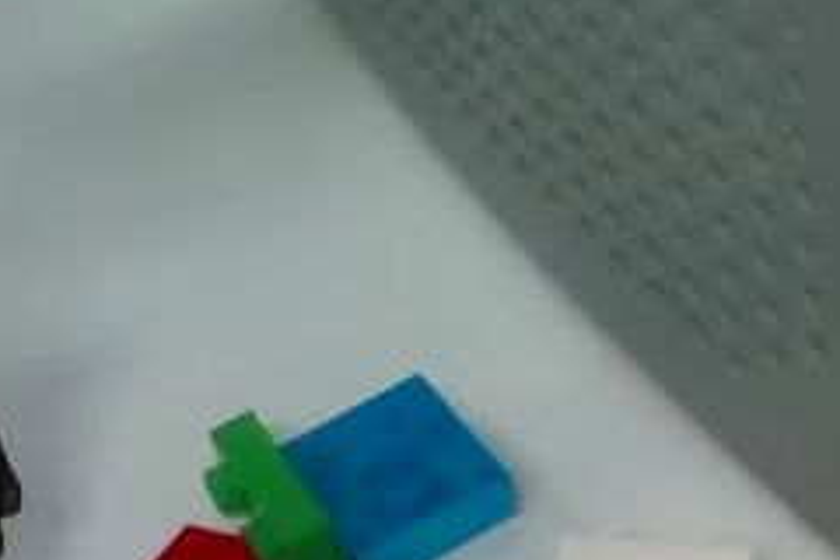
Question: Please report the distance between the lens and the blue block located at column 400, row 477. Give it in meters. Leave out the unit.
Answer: 0.376

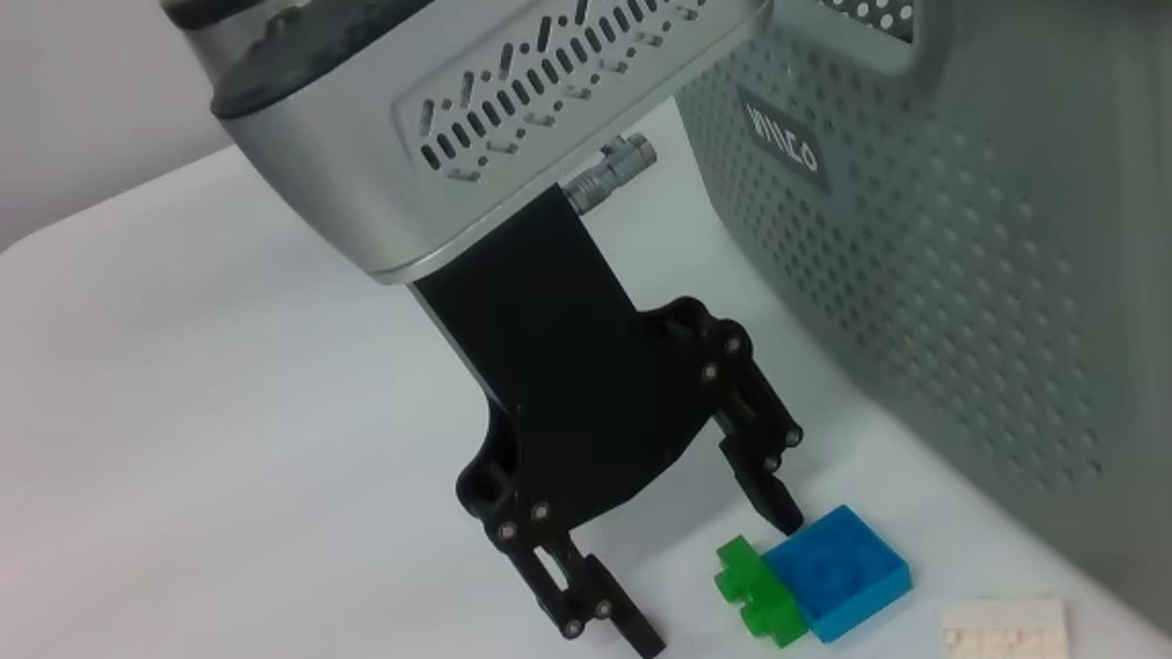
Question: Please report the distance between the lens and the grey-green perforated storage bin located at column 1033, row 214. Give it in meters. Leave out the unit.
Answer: 0.259

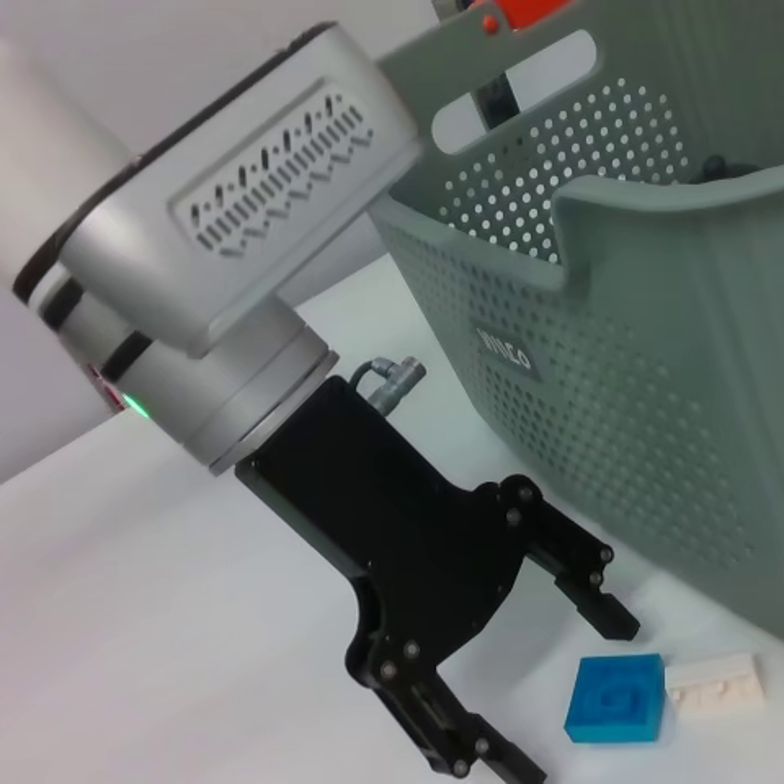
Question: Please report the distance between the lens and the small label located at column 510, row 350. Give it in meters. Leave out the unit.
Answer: 0.393

